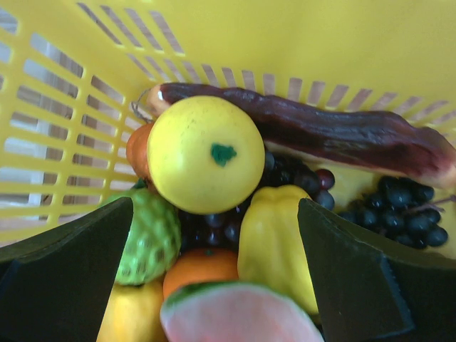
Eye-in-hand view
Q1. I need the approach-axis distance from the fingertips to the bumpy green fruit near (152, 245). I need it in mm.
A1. Roughly 7 millimetres ahead of the tips.

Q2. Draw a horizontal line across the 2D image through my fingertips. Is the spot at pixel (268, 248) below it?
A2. Yes.

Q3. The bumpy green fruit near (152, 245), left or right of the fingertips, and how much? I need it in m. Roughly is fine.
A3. From here, 0.05 metres left.

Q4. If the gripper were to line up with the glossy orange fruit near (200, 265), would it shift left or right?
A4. Looks like left.

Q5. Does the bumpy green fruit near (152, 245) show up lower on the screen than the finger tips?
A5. Yes.

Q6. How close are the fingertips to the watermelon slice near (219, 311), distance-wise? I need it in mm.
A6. About 54 millimetres from the watermelon slice near (219, 311).

